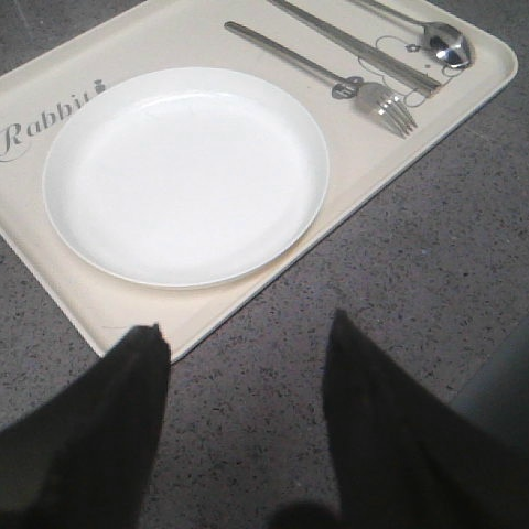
width check, the round white plate vs 10 centimetres: is it wider
A. No
B. Yes
Answer: B.
what is distance of the round white plate to the camera
A. 54 centimetres
B. 25 centimetres
C. 79 centimetres
D. 37 centimetres
Answer: D.
Please report the distance between the lens and the fork.
A. 20 centimetres
B. 40 centimetres
C. 5 centimetres
D. 10 centimetres
Answer: B.
Please report the distance between the lens and the spoon near 450,46.
A. 42 centimetres
B. 93 centimetres
Answer: A.
Length of the straight line joining the spoon near 450,46 and the fork near 376,98?
A. 1 centimetre
B. 2 centimetres
C. 4 centimetres
D. 8 centimetres
Answer: D.
